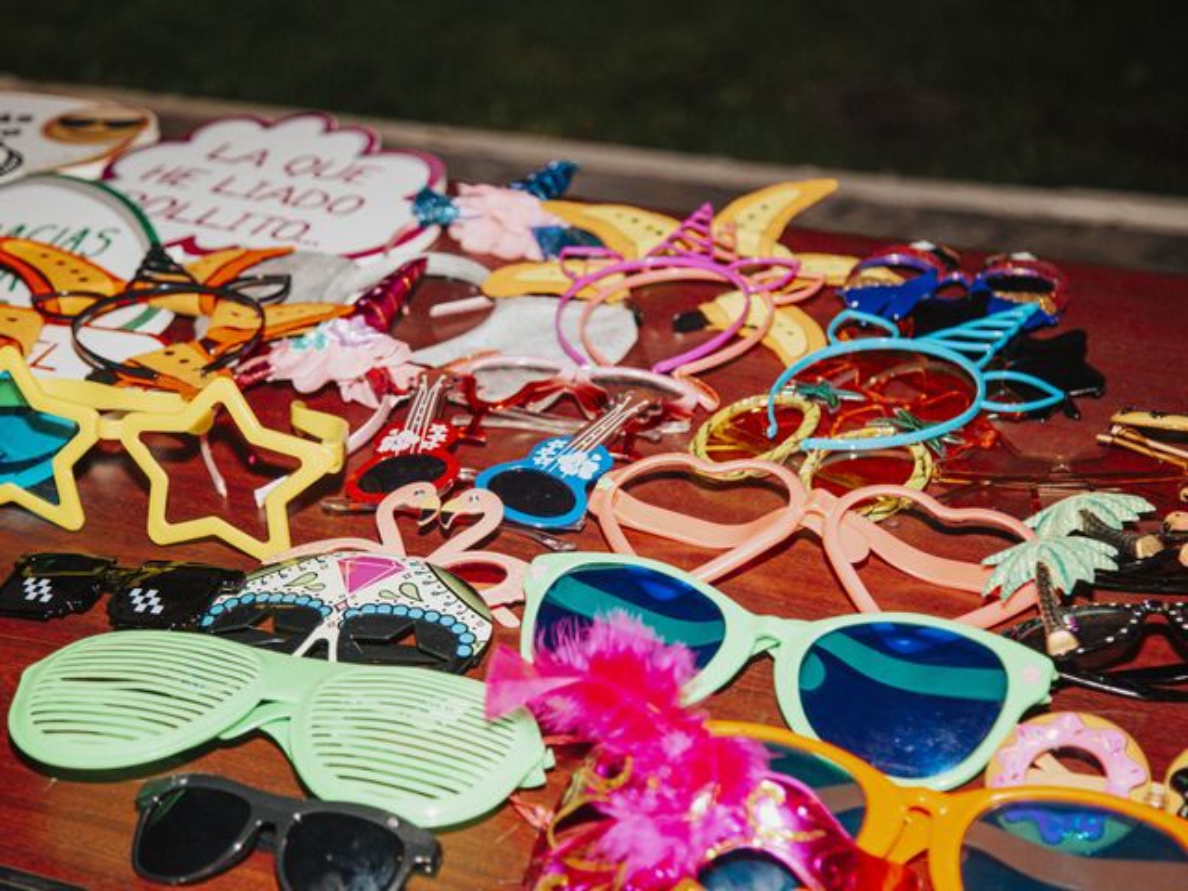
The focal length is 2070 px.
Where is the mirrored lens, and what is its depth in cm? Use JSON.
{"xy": [903, 695], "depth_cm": 102.8}
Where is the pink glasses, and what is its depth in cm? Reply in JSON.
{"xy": [813, 516], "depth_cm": 113.6}
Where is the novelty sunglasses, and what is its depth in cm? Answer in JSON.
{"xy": [290, 706], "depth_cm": 101.8}
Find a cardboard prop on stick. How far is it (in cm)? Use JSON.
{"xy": [279, 188], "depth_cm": 149.2}
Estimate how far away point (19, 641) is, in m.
1.10
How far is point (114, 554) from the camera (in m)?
1.17
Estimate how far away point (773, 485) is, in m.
1.19
